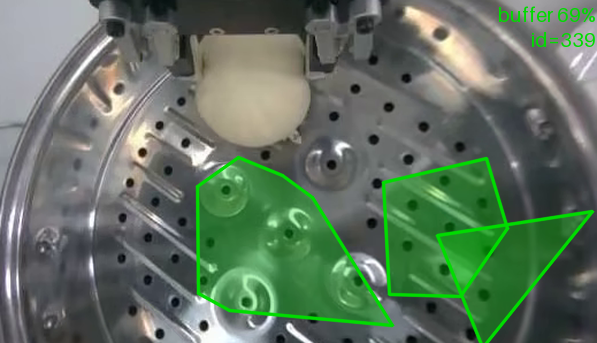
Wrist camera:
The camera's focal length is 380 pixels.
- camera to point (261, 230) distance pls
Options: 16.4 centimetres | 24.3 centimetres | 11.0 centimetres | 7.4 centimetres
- 24.3 centimetres
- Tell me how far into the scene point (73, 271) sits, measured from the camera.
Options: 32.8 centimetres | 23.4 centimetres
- 23.4 centimetres
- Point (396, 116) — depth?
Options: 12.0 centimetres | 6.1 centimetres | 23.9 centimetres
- 23.9 centimetres
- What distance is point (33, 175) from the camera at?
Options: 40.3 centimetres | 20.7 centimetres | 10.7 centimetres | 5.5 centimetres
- 20.7 centimetres
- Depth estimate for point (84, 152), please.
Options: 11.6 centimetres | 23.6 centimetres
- 23.6 centimetres
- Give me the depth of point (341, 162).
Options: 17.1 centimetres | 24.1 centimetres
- 24.1 centimetres
